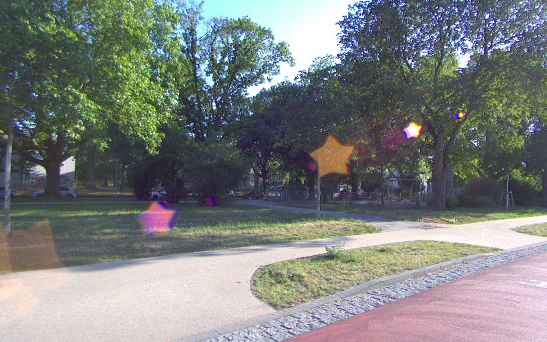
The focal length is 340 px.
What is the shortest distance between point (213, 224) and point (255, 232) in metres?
2.61

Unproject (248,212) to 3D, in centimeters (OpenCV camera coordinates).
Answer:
(-137, 210, 1774)

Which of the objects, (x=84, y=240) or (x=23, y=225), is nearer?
(x=84, y=240)

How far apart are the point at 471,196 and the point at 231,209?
19300 mm

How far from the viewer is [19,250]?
21.3 ft

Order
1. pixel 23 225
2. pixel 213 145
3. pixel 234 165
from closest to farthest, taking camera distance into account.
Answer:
1. pixel 23 225
2. pixel 234 165
3. pixel 213 145

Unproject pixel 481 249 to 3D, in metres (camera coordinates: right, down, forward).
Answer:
(5.35, 1.94, 8.81)

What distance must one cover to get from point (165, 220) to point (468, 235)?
1118cm

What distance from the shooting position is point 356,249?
8243mm

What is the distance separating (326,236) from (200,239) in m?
3.96

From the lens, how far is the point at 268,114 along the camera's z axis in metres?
36.3

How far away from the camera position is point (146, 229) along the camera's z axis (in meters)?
10.1

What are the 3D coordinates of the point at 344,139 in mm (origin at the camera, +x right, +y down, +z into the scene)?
(2903, -1244, 14038)

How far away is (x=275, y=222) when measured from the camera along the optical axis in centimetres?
1272

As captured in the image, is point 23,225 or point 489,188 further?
point 489,188

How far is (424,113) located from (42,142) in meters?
26.5

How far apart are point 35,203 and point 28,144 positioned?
3.95m

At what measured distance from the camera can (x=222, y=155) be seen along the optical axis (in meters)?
21.6

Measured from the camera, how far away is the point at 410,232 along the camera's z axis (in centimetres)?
1169

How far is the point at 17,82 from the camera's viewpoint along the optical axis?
7748 mm

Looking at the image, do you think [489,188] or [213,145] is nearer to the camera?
[213,145]

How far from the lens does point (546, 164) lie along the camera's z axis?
35.9 metres

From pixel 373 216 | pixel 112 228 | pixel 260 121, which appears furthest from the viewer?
pixel 260 121
